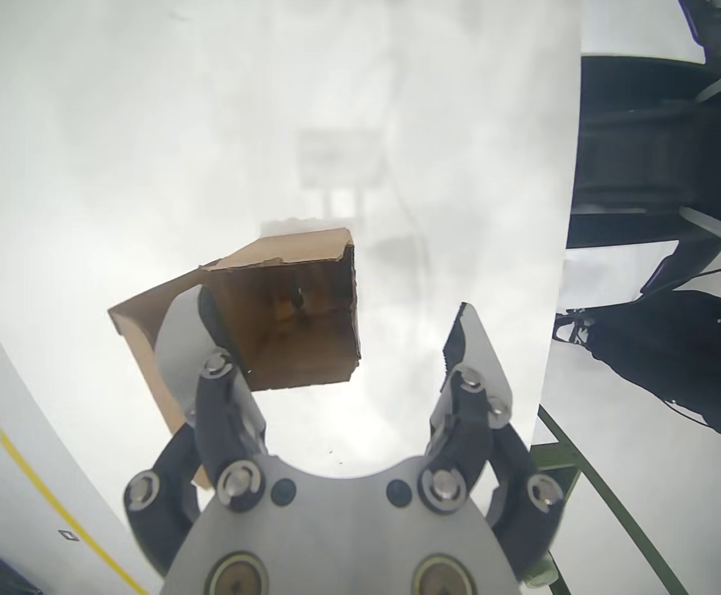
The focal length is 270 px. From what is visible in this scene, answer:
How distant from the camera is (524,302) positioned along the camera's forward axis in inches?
10.30

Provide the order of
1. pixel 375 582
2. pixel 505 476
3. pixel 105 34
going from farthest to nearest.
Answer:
pixel 105 34, pixel 505 476, pixel 375 582

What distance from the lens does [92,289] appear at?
0.240 meters

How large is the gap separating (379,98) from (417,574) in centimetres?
25.6

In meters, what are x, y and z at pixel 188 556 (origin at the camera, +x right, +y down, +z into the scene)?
(-0.030, 0.049, 0.048)

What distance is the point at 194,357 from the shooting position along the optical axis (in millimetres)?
83

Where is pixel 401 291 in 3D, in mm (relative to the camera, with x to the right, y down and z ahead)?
(53, -10, 254)

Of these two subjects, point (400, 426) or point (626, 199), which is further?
point (626, 199)

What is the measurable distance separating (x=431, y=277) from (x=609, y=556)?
2.606m

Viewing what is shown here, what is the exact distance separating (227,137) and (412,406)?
0.312 m

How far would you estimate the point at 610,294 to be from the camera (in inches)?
20.67

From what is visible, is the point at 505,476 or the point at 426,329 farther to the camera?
the point at 426,329

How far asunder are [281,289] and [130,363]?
7.19 inches

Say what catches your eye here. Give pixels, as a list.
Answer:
- small brown carton (293, 327)

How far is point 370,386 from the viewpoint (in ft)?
0.949

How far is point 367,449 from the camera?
1.046 ft

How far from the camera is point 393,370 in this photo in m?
0.284

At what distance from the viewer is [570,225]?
0.523 metres
